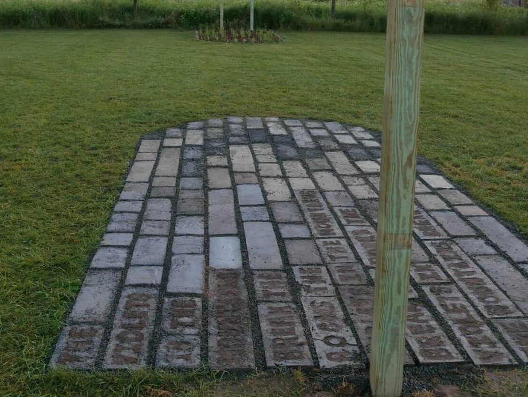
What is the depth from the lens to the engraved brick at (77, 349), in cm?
235.2
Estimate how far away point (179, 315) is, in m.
2.60
